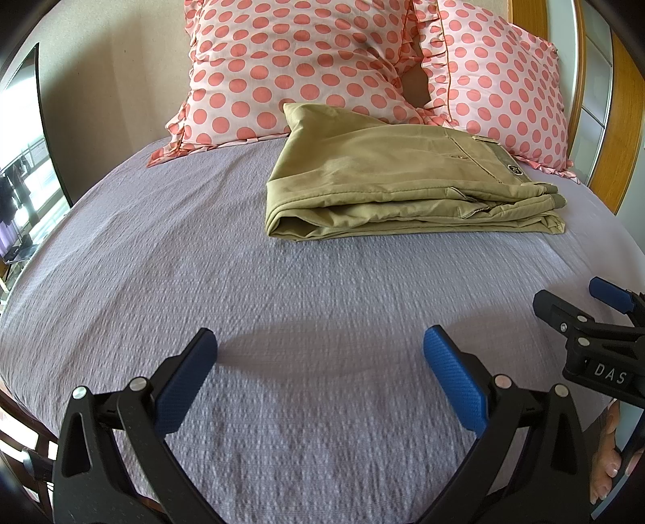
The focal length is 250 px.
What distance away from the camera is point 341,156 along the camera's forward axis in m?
0.237

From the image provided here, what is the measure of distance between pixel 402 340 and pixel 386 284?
0.121 feet

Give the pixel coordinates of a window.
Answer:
(20, 181)

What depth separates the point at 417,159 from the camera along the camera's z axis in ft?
0.769

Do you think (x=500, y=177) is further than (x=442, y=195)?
Yes

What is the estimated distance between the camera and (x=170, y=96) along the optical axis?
16.34 inches

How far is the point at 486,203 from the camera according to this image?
0.162 metres

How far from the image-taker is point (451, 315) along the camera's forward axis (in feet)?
0.404

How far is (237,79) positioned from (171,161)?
0.162 m

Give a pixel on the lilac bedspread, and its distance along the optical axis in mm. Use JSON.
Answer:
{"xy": [282, 306], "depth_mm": 129}

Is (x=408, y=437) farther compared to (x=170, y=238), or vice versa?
(x=170, y=238)

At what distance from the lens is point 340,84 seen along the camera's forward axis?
311 millimetres

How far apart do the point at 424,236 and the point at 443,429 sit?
132mm

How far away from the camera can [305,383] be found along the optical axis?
100 mm

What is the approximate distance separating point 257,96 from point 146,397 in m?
0.382

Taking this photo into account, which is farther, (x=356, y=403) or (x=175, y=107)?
(x=175, y=107)

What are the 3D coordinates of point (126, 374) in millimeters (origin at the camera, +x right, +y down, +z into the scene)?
(-106, 60, 93)

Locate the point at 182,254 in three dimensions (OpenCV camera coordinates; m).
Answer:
(-0.100, -0.007, 0.158)

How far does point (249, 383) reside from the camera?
0.099 m
